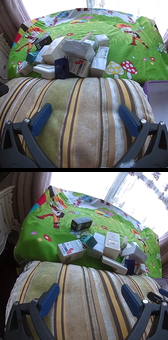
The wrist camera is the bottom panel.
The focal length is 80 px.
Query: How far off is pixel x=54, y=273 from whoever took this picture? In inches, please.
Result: approx. 5.5 inches
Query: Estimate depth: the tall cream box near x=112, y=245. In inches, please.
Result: approx. 9.2 inches
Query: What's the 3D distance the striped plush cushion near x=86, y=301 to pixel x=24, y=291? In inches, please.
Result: approx. 4.1 inches
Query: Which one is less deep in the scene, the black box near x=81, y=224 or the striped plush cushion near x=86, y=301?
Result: the striped plush cushion
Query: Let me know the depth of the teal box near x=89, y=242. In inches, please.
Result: approx. 8.1 inches
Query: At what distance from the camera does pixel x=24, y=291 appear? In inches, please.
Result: approx. 3.7 inches
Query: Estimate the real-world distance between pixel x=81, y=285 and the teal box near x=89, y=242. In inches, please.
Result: approx. 4.6 inches
